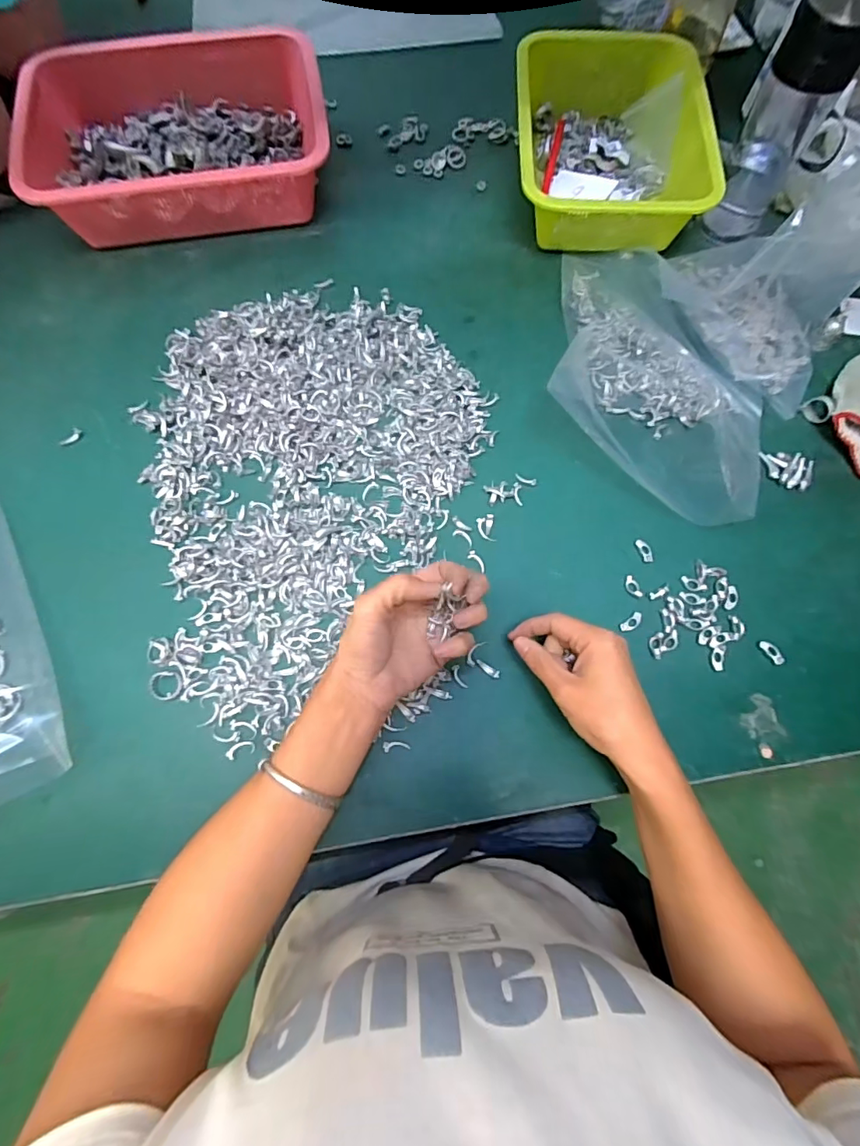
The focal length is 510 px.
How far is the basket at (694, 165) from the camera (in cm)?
56.2
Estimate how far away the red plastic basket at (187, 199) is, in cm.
54.4
